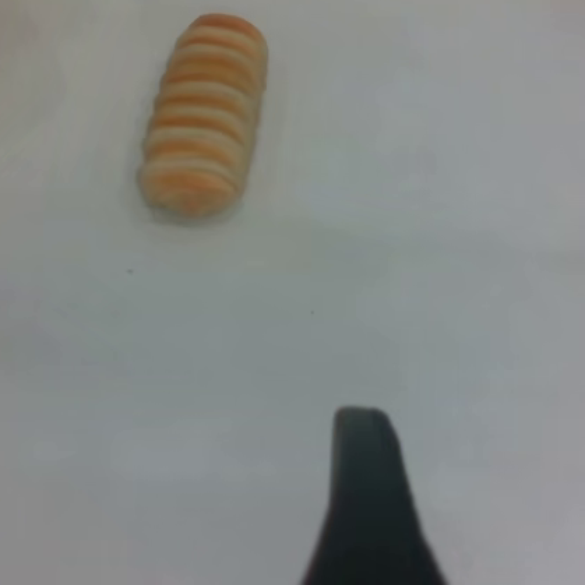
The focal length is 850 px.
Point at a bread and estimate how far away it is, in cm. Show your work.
Location: (201, 131)
Edge pixels: (155, 103), (255, 127)
Apparent span = √((255 − 155)² + (127 − 103)²) = 103 px
Real span ≈ 6.2 cm
Distance = focal length × real span ÷ apparent span = 850 × 6.2 ÷ 103 = 51.2 cm
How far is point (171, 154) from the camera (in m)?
0.486
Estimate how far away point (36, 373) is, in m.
0.460
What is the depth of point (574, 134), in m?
0.563
